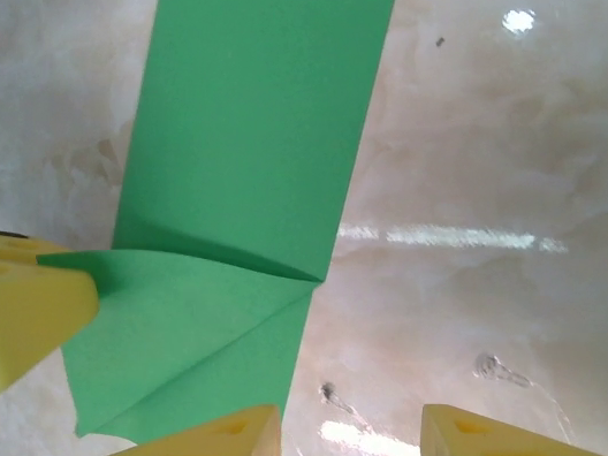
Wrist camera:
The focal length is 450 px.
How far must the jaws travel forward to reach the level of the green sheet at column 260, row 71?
95 mm
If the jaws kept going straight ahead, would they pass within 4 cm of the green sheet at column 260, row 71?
No
